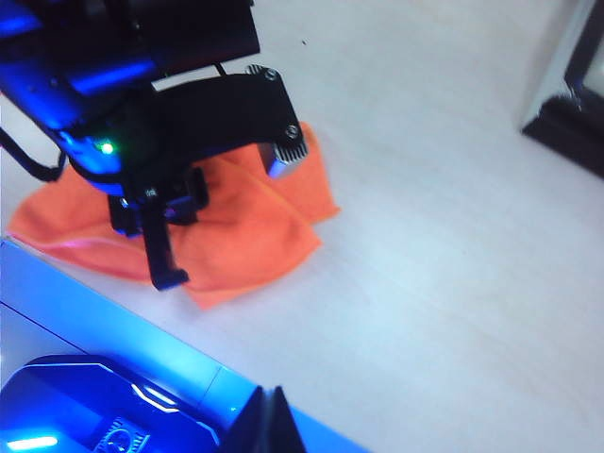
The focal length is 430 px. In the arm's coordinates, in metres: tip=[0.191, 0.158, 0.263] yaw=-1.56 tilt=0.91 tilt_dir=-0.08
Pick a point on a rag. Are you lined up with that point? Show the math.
Rag: at (245, 235)
Where the gripper would land, going straight down: (259, 385)
Error right in the image ~ -0.017 m
Error up in the image ~ 0.109 m
Image right, in the arm's axes = (cos(yaw), sin(yaw)) = (cos(-1.56), sin(-1.56)) = (0.011, -1.000)
Image up, in the arm's axes = (-sin(yaw), cos(yaw)) = (1.000, 0.011)
Move = error right * image right + error up * image up = -0.017 * (0.011, -1.000) + 0.109 * (1.000, 0.011) = (0.109, 0.018) m
Goal = tip + move = (0.191, 0.158) + (0.109, 0.018) = (0.300, 0.176) m
Length of the move = sqrt(0.109**2 + 0.018**2) = 0.110 m
Lined up (within 0.02 m)? 0.110 >= 0.02, so no
